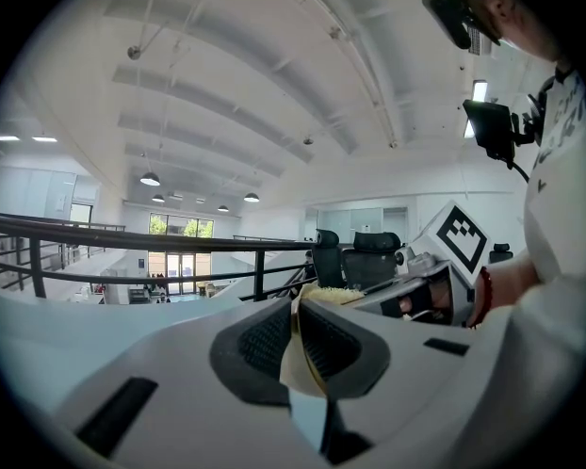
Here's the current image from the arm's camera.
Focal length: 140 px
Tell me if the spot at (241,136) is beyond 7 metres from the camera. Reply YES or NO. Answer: NO
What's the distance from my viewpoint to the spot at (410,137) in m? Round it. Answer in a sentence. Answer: I'd say 2.2 metres.
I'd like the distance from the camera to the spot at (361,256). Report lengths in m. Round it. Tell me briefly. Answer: Maybe 0.9 metres.
